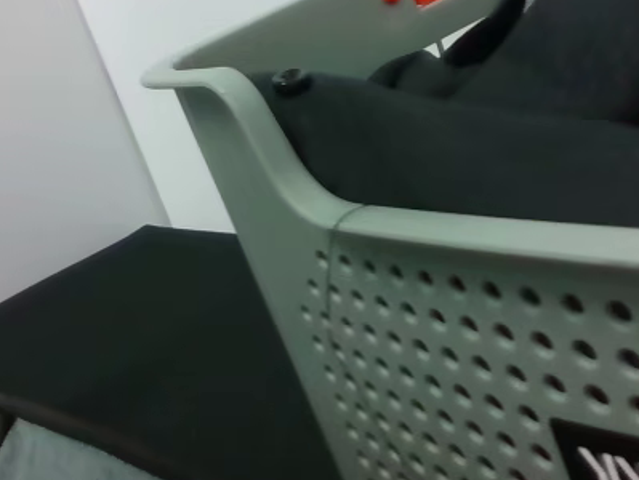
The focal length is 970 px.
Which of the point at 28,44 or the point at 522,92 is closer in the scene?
the point at 522,92

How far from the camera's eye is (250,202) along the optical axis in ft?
0.923

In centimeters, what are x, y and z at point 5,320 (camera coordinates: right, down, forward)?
(-25.6, 6.6, 79.6)

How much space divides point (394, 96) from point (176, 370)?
1.330ft

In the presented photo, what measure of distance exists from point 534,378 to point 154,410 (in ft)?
1.310

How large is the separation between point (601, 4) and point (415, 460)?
0.142 meters

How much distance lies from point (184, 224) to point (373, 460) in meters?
0.596

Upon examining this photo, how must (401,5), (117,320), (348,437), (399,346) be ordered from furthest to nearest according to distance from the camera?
(117,320)
(401,5)
(348,437)
(399,346)

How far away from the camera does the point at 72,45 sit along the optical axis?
0.825 metres

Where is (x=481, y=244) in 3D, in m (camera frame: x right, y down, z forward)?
(0.034, 0.001, 0.202)

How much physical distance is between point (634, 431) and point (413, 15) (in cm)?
24.4

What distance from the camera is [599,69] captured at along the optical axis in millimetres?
266

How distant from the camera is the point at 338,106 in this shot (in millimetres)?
255

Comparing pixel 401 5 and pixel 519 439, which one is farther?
pixel 401 5

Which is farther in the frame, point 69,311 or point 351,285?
point 69,311

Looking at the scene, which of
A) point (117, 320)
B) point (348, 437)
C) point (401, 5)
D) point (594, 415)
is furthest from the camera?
point (117, 320)

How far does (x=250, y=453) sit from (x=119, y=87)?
1.412 feet

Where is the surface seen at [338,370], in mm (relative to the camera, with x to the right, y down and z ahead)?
(6, 39, 295)

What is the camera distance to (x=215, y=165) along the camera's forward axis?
0.292 meters

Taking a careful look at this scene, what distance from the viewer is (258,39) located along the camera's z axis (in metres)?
0.372

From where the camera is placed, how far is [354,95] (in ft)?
0.840

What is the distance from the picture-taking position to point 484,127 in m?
0.241

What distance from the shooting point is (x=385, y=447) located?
0.299 m
